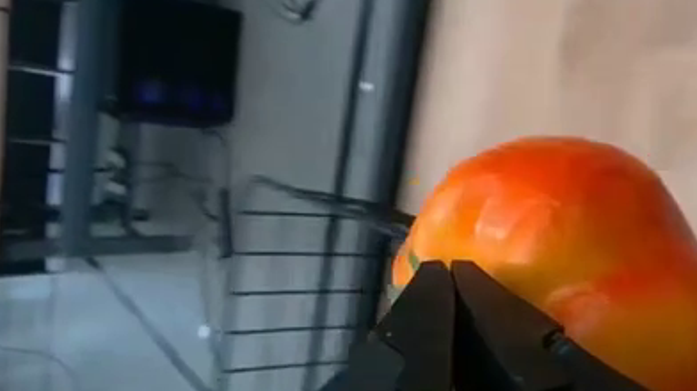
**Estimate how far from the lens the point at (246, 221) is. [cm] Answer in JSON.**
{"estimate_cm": 237.5}

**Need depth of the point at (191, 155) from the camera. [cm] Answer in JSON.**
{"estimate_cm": 277.8}

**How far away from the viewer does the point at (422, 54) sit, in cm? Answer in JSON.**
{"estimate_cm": 42.5}

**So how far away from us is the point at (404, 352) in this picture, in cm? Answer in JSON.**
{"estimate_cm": 7.0}

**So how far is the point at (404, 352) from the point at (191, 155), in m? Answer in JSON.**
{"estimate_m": 2.814}

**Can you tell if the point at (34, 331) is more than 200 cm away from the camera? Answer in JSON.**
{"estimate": true}

